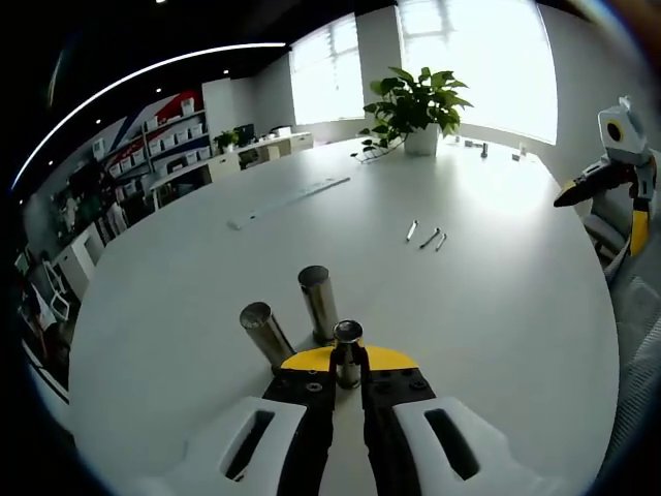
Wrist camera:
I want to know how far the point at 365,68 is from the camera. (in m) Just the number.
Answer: 2.133
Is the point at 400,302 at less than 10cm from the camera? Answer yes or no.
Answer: no
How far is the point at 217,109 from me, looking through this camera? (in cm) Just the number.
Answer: 361.6
